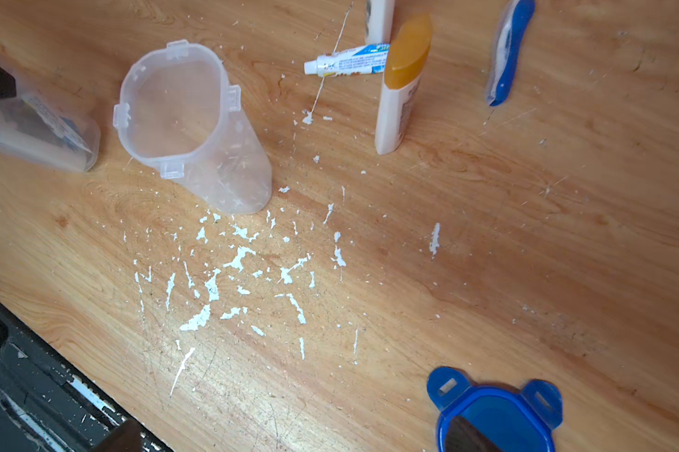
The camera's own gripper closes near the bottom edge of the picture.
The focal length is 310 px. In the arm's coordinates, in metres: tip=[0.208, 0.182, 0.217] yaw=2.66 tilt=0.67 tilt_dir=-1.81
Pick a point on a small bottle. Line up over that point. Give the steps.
Small bottle: at (407, 54)
Where the gripper would land: (337, 356)
Gap right in the image ≈ 0.056 m
Gap up in the image ≈ 0.187 m
Image right, in the arm's axes = (cos(yaw), sin(yaw)) = (cos(2.66), sin(2.66)) = (-0.886, 0.463)
Image up, in the arm's axes = (-sin(yaw), cos(yaw)) = (-0.463, -0.886)
Move = gap right * image right + gap up * image up = 0.056 * (-0.886, 0.463) + 0.187 * (-0.463, -0.886) = (-0.136, -0.140) m
Target = tip + move = (0.208, 0.182) + (-0.136, -0.140) = (0.072, 0.042) m
Length of the move = sqrt((-0.136)^2 + (-0.140)^2) = 0.195 m
Lined up before moving (within 0.02 m)? 0.195 >= 0.02, so no
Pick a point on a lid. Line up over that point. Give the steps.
Lid: at (515, 417)
Where the gripper would land: (337, 356)
Gap right in the image ≈ 0.143 m
Gap up in the image ≈ -0.040 m
Image right, in the arm's axes = (cos(yaw), sin(yaw)) = (cos(2.66), sin(2.66)) = (-0.886, 0.463)
Image up, in the arm's axes = (-sin(yaw), cos(yaw)) = (-0.463, -0.886)
Move = gap right * image right + gap up * image up = 0.143 * (-0.886, 0.463) + (-0.040) * (-0.463, -0.886) = (-0.108, 0.102) m
Target = tip + move = (0.208, 0.182) + (-0.108, 0.102) = (0.100, 0.284) m
Length of the move = sqrt((-0.108)^2 + 0.102^2) = 0.149 m
Lined up before moving (within 0.02 m)? 0.149 >= 0.02, so no
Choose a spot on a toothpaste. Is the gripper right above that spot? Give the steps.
Toothpaste: at (358, 60)
Where the gripper would land: (337, 356)
Gap right in the image ≈ 0.027 m
Gap up in the image ≈ 0.272 m
Image right, in the arm's axes = (cos(yaw), sin(yaw)) = (cos(2.66), sin(2.66)) = (-0.886, 0.463)
Image up, in the arm's axes = (-sin(yaw), cos(yaw)) = (-0.463, -0.886)
Move = gap right * image right + gap up * image up = 0.027 * (-0.886, 0.463) + 0.272 * (-0.463, -0.886) = (-0.150, -0.228) m
Target = tip + move = (0.208, 0.182) + (-0.150, -0.228) = (0.058, -0.046) m
Length of the move = sqrt((-0.150)^2 + (-0.228)^2) = 0.273 m
Lined up (within 0.02 m)? 0.273 >= 0.02, so no
